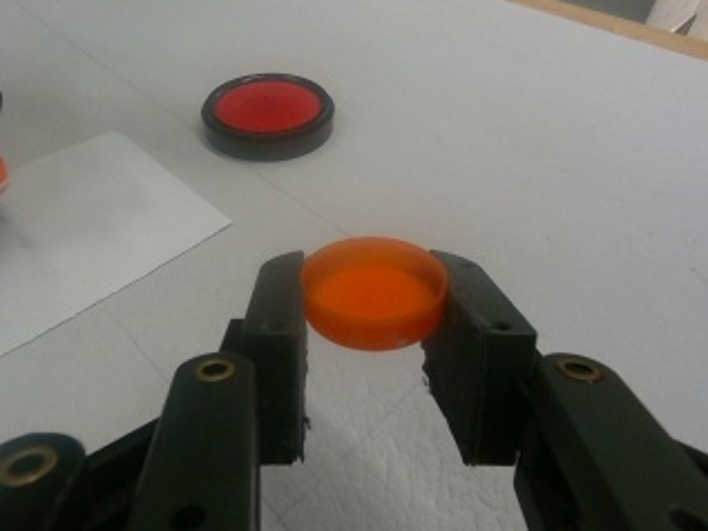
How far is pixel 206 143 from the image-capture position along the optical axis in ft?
0.808

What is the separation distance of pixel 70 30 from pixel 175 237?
0.248 m

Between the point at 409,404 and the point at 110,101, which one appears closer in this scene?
the point at 409,404

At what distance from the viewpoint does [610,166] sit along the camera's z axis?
248 mm

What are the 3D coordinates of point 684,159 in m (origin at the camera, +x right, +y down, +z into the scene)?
(0.166, -0.054, 0.254)

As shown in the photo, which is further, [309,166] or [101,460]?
[309,166]

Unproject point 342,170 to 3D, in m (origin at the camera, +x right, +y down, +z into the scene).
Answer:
(-0.006, -0.046, 0.235)

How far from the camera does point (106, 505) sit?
0.060 m

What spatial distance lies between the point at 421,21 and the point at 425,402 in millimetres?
315

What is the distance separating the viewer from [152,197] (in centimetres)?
21.4

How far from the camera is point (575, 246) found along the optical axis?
20.6cm

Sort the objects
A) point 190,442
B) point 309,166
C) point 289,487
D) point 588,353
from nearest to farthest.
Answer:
point 190,442 < point 289,487 < point 588,353 < point 309,166

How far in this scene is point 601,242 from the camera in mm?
209

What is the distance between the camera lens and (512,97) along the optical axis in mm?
293

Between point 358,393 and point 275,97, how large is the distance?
0.565ft

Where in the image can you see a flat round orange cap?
(374, 291)

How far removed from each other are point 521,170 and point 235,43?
214mm

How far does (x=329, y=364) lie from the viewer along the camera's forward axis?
0.161m
